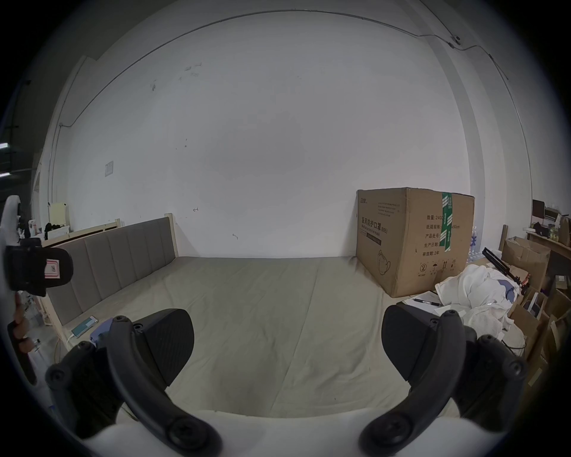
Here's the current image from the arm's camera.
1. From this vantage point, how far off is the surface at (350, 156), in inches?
Approximately 43.2 inches.
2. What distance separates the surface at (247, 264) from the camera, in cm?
Depth: 111.7 centimeters.
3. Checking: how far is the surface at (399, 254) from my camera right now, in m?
Its depth is about 0.620 meters.
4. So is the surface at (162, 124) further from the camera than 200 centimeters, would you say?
no
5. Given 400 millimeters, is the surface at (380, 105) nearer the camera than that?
no
